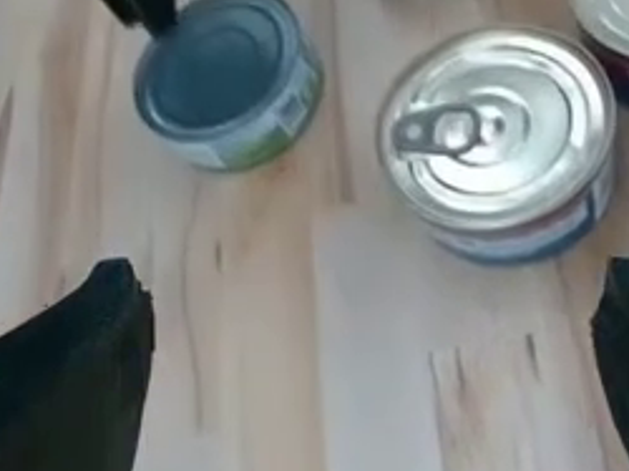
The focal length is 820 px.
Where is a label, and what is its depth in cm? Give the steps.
Position in the image: (532, 243)
Edges: (459, 255), (609, 197)
Size in pixels = √((609 − 459)² + (255 − 197)²) = 161 px
True size ≈ 5.8 cm
Distance from the camera = focal length × true size ÷ size in pixels = 820 × 5.8 ÷ 161 = 29.5 cm
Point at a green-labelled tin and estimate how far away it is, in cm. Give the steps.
Position in the image: (230, 69)
Edges: (168, 146), (296, 17)
Size in pixels = √((296 − 168)² + (146 − 17)²) = 182 px
True size ≈ 8.3 cm
Distance from the camera = focal length × true size ÷ size in pixels = 820 × 8.3 ÷ 182 = 37.4 cm
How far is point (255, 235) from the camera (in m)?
0.363
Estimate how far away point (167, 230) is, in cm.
38.3
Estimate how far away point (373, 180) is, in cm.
35.3
